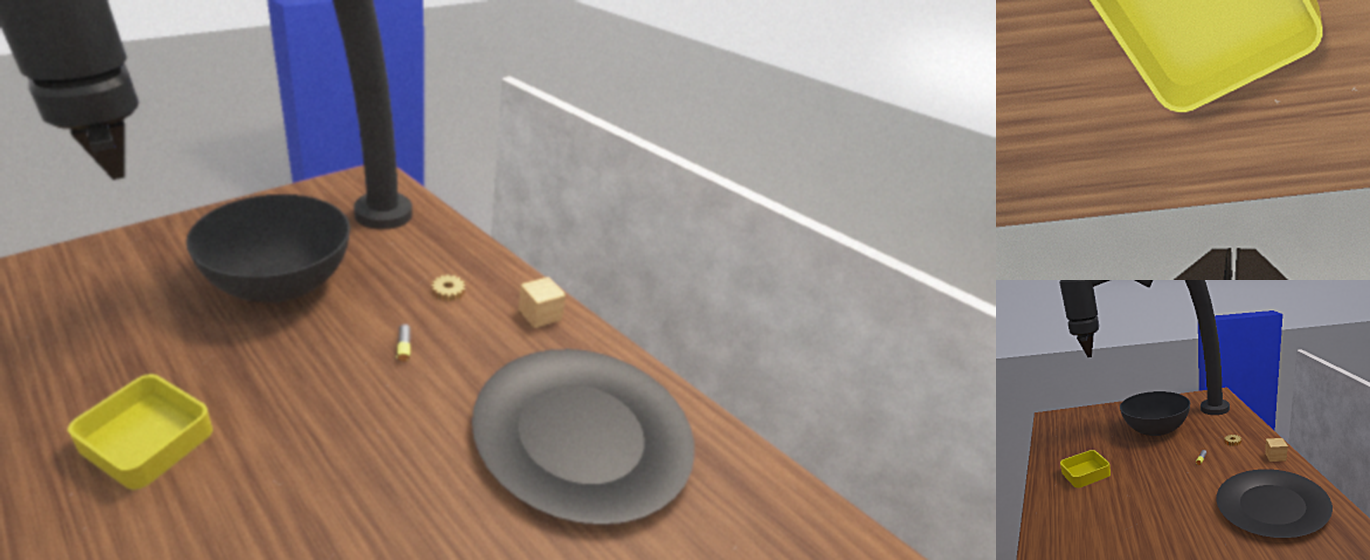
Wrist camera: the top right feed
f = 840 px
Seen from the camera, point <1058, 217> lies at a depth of 52.6 cm.
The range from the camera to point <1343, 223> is 156.1 cm.
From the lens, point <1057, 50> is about 46.9 cm away.
